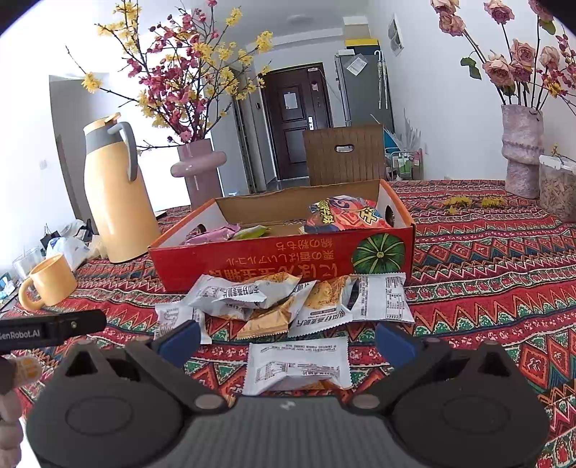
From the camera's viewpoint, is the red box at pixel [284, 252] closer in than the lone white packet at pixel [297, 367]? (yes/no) no
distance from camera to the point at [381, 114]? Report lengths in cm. 259.1 cm
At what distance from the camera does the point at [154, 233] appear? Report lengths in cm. 52.9 cm
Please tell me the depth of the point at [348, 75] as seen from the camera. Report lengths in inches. 96.4 in
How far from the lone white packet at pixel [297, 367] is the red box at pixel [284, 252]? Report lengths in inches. 5.1 in
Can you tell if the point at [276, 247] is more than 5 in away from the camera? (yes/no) yes
